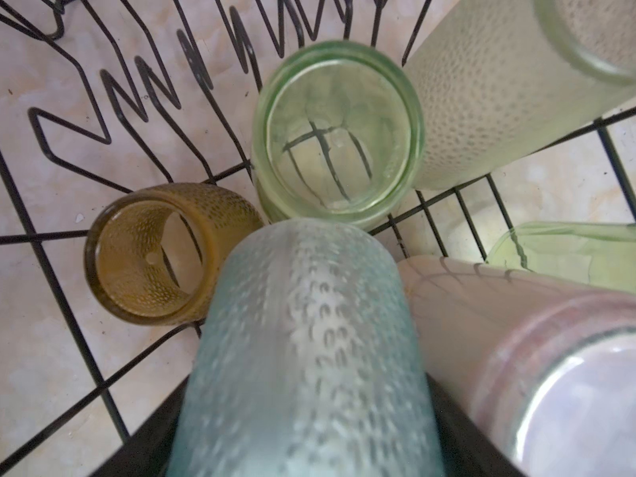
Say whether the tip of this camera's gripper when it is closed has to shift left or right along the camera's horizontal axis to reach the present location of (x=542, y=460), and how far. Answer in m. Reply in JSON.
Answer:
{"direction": "right", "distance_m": 0.063}

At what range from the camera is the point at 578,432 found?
0.240 ft

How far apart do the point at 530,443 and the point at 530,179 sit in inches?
8.36

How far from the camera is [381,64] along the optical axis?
9.5cm

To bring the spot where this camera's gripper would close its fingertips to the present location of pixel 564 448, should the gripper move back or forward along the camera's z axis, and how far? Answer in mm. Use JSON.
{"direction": "back", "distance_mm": 21}

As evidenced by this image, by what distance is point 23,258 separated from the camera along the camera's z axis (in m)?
0.194

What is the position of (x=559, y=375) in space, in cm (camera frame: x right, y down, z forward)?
(6.1, 3.3, 7.1)

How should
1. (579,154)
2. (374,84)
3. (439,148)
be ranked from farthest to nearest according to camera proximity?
(579,154) → (439,148) → (374,84)

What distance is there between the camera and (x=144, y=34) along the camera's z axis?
194mm

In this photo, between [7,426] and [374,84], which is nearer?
[374,84]

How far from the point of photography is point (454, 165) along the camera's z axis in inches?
5.39

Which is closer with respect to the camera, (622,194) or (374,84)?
(374,84)

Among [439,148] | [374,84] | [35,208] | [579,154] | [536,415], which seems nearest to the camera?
[536,415]

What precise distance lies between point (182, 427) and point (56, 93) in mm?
254

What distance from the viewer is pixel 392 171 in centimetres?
10.3

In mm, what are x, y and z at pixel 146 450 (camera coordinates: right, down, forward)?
(-40, 46, 61)

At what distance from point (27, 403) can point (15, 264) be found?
0.100 m

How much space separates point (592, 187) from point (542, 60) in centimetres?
21.4

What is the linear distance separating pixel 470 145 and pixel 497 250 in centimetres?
13.4

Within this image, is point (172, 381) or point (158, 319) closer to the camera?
point (158, 319)

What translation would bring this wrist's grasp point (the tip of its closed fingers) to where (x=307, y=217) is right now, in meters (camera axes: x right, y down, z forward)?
(0.001, -0.057, 0.002)

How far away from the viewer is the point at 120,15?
192 mm

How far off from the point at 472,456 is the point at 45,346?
0.918 feet

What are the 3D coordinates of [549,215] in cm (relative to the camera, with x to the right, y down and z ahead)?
(18.7, -1.7, 22.5)

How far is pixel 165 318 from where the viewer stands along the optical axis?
4.18 inches

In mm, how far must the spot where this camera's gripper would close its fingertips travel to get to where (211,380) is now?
43

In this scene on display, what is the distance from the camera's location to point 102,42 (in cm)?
19.2
